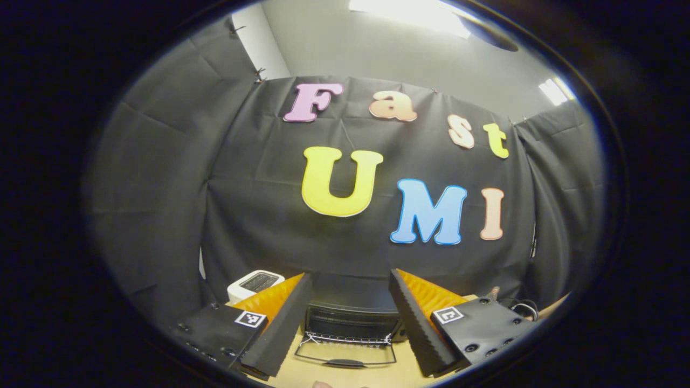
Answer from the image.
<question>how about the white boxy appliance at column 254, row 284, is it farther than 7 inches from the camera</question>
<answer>Yes</answer>
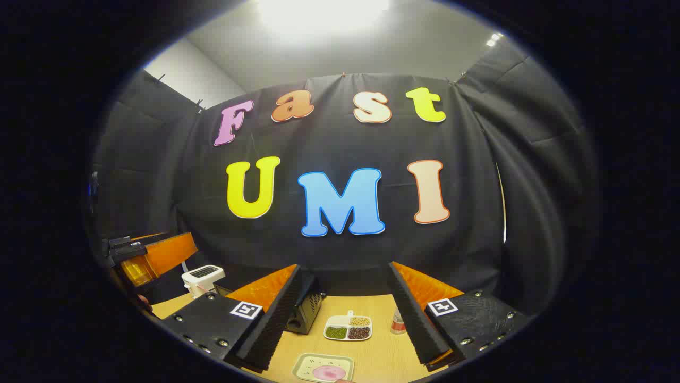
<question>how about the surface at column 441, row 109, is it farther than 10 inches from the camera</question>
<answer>Yes</answer>
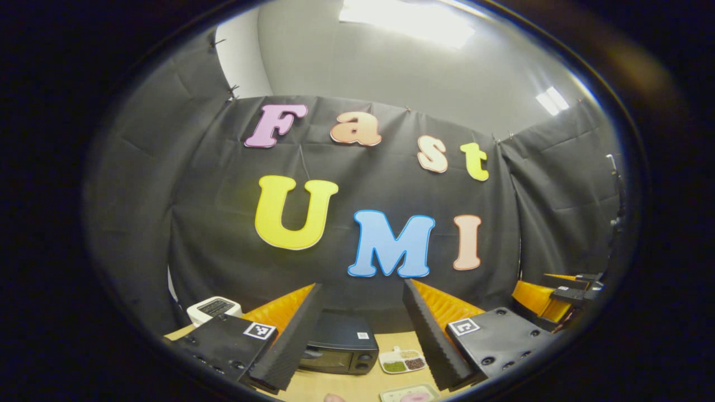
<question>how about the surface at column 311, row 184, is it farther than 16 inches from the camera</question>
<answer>Yes</answer>
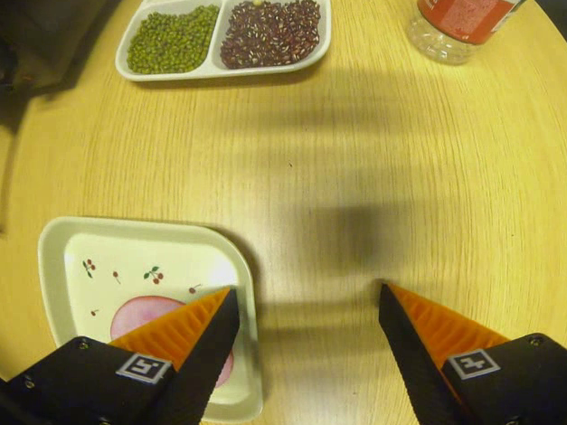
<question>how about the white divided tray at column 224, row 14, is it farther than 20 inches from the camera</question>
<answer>No</answer>
